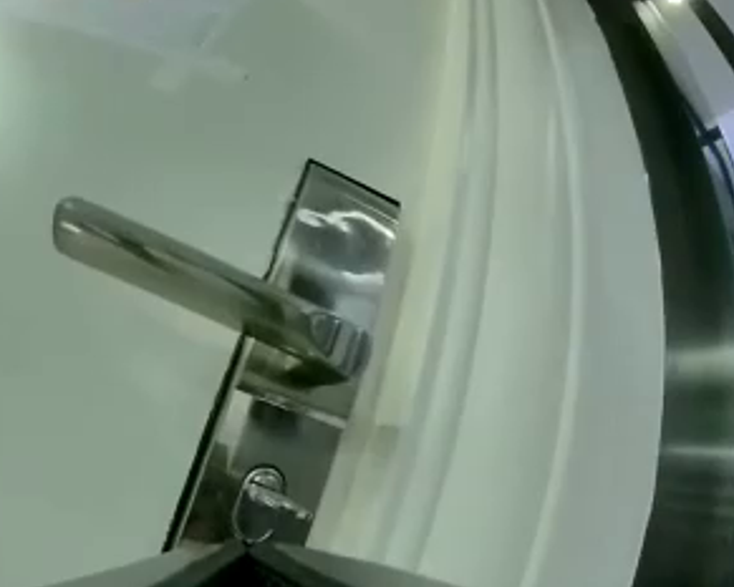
what depth is the handle located at (192, 290) at
Give it in m.
About 0.127 m from the camera.
Is the key located at (263, 502) out past 0.3 m from the camera? Write 1 for yes and 0 for no.
0
How far does the point at (601, 328) lie from the point of view of this shot? Give it in m.
Somewhere near 0.294 m.
distance camera the point at (273, 162)
Give it in m.
0.240 m, roughly.
The point at (258, 313) or the point at (530, 333): which one is farther away from the camera?
It would be the point at (530, 333).
Say the depth of the point at (215, 502). Give it in m.
Roughly 0.155 m from the viewpoint.
Camera-to-point at (387, 147) range? Give it in m.
Its depth is about 0.290 m.
Looking at this photo, what's the depth of the point at (18, 59)? Give it in m.
Looks like 0.176 m.
